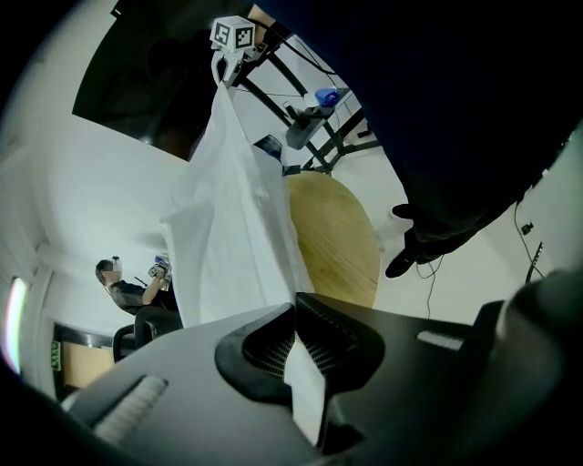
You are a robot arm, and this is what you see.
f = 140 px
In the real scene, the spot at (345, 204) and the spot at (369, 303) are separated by 20.5 cm, point to point.
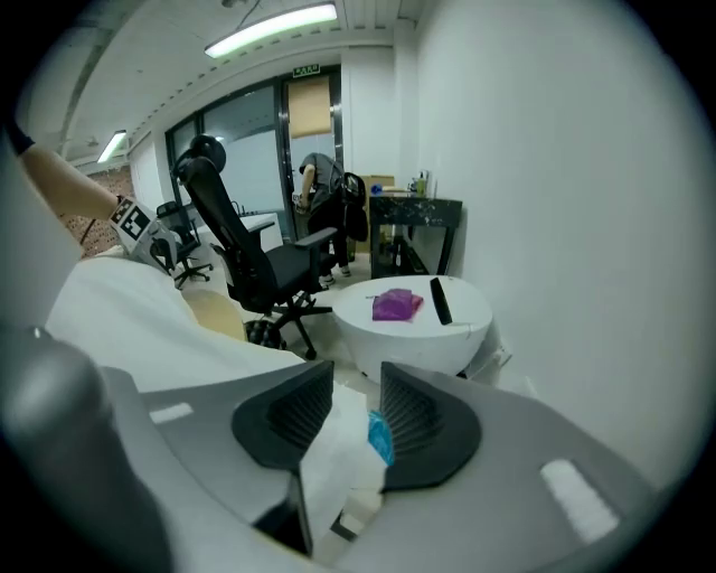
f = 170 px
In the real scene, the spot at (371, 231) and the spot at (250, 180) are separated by 258.6 cm, point to point.
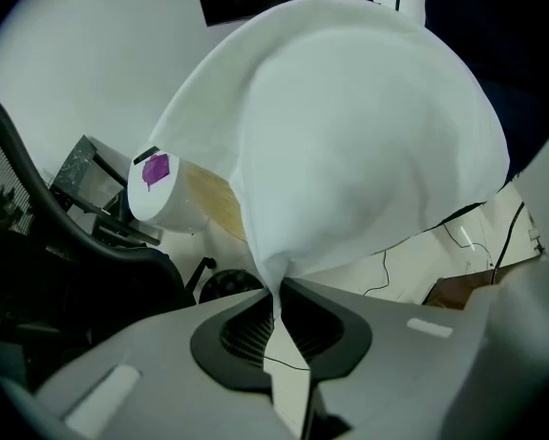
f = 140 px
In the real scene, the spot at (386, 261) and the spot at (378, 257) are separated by 5.9 cm, point to point.
